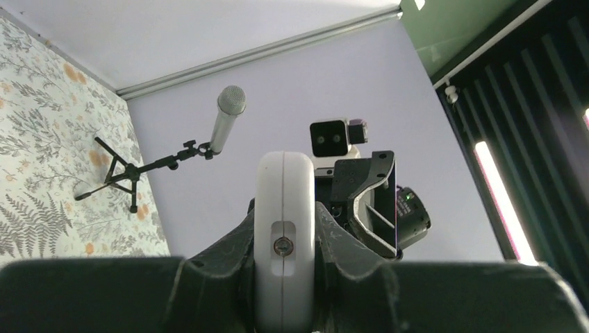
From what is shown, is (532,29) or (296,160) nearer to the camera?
(296,160)

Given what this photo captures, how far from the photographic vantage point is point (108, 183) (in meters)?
0.615

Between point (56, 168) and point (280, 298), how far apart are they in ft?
1.954

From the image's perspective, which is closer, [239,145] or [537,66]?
[239,145]

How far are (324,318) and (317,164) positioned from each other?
256mm

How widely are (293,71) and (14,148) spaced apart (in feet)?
2.383

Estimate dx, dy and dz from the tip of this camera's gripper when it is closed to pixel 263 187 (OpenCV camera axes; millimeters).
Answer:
(-7, -14, -65)

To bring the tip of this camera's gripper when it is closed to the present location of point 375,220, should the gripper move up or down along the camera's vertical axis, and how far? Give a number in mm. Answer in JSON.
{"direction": "down", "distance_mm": 22}

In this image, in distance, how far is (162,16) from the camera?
684mm

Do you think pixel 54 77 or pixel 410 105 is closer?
pixel 54 77

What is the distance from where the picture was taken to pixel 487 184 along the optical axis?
258.9 cm

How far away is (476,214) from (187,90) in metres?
0.990

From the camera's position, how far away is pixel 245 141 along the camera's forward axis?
931 millimetres

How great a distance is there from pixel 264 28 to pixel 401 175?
1.989ft

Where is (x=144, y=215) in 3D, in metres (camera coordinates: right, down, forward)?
(-0.396, 0.120, 0.778)

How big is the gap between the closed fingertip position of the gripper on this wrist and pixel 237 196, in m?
0.780

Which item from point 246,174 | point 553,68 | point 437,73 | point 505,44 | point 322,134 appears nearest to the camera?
point 322,134

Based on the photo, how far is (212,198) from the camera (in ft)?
2.961

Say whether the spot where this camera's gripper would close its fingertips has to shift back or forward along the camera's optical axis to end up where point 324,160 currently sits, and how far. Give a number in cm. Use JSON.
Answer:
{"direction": "forward", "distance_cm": 19.0}

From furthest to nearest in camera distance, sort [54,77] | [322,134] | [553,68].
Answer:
[553,68] → [54,77] → [322,134]

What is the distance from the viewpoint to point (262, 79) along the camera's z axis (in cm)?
95.9

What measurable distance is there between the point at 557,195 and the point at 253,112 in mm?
2374

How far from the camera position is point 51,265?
3.3 centimetres

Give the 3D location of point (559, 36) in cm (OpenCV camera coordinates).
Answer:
(166.6, -84.4, 187.1)

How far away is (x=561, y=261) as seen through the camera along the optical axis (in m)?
2.148

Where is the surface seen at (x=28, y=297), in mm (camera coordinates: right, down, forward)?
(-28, 13, 31)

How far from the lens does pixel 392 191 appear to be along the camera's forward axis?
10.50 inches
